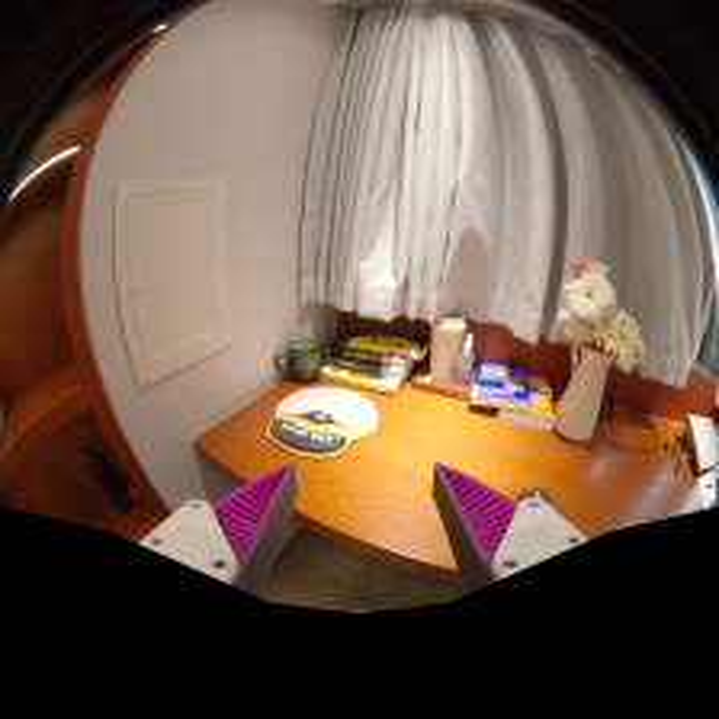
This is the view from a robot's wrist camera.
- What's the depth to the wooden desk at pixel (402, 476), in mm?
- About 451 millimeters from the camera.
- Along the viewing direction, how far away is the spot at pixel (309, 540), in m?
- That's 1.06 meters.
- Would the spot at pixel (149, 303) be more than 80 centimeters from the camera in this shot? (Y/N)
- N
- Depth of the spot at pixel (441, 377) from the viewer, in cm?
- That's 73 centimeters.
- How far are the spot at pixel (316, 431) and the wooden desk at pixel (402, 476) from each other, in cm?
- ~19 centimeters
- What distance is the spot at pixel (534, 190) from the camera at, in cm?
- Depth: 44 centimeters.
